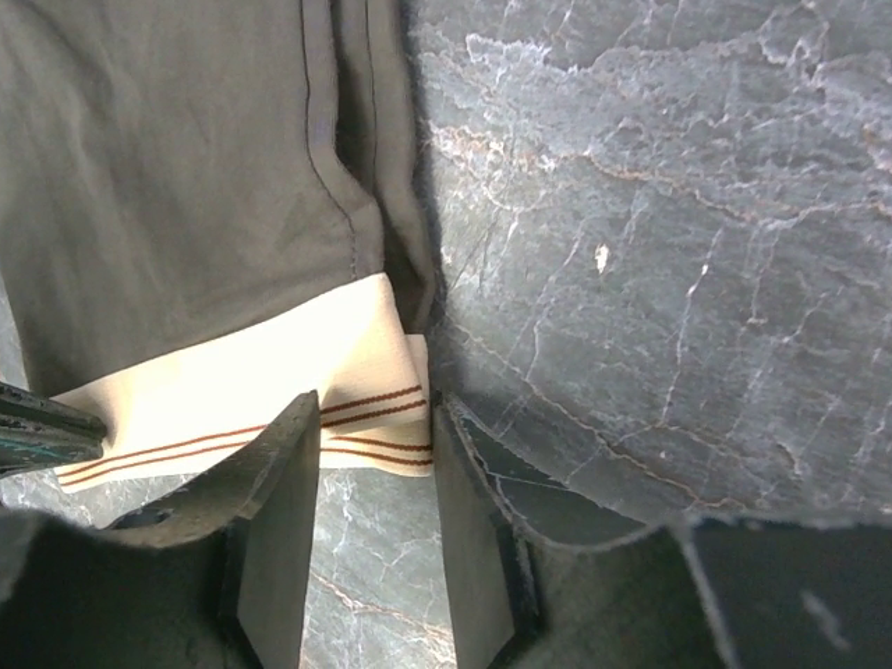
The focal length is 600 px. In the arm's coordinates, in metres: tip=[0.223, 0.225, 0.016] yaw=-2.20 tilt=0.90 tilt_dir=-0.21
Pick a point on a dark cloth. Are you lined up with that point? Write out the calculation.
Dark cloth: pixel (183, 215)
Spot straight below the gripper: (383, 401)
Offset right in the picture ~ -0.071 m
Offset up in the picture ~ 0.051 m
Picture right, in the arm's axes = (cos(yaw), sin(yaw)) = (cos(-2.20), sin(-2.20)) = (-0.589, -0.808)
Picture up, in the arm's axes = (-sin(yaw), cos(yaw)) = (0.808, -0.589)
Move = offset right * picture right + offset up * picture up = -0.071 * (-0.589, -0.808) + 0.051 * (0.808, -0.589) = (0.083, 0.027) m
Target = tip + move = (0.223, 0.225) + (0.083, 0.027) = (0.306, 0.252) m
Length of the move = sqrt(0.083**2 + 0.027**2) = 0.087 m
Lined up (within 0.02 m)? 0.087 >= 0.02, so no
